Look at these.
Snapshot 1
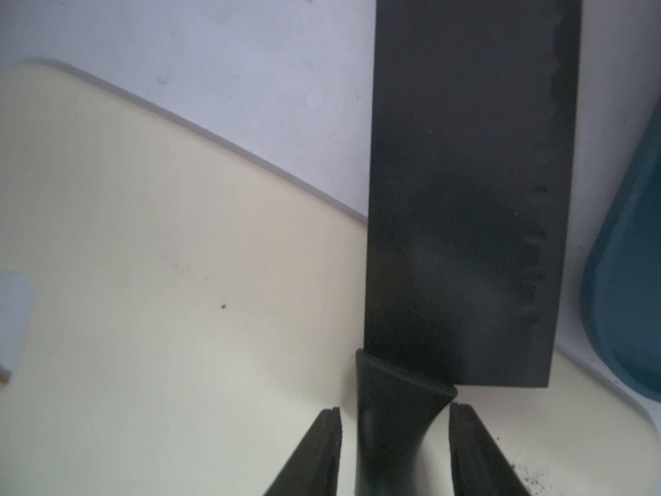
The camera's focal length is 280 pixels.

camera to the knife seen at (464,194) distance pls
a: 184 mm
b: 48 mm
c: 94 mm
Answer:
c
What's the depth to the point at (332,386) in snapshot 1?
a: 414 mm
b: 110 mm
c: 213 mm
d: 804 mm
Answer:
b
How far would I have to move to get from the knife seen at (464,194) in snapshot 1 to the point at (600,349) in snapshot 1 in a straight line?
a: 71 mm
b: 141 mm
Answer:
a
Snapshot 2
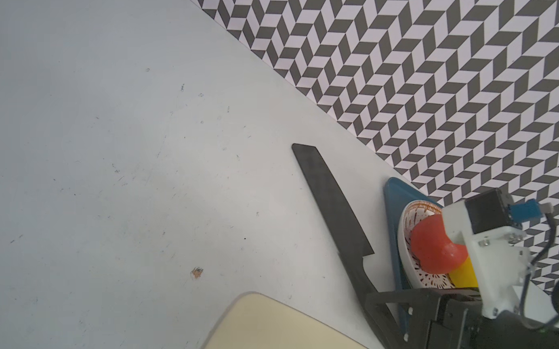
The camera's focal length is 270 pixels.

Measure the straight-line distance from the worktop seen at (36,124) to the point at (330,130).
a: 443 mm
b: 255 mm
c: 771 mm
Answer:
a
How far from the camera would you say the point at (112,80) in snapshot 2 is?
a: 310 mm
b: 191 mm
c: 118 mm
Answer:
a
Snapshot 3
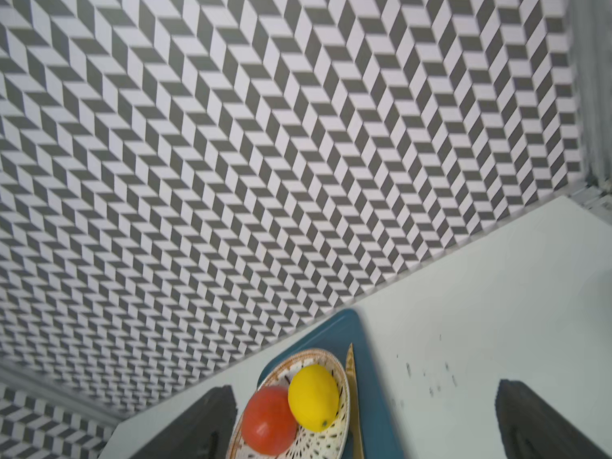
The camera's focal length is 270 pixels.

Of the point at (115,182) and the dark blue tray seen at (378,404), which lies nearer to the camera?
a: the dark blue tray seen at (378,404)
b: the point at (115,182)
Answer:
a
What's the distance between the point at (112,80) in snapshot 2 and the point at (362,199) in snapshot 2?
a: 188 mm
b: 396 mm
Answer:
b
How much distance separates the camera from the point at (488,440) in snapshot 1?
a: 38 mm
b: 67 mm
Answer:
b
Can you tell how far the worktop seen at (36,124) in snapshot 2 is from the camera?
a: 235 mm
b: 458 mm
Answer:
a
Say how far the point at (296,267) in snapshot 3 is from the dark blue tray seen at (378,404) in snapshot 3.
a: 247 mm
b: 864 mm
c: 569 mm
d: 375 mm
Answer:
a
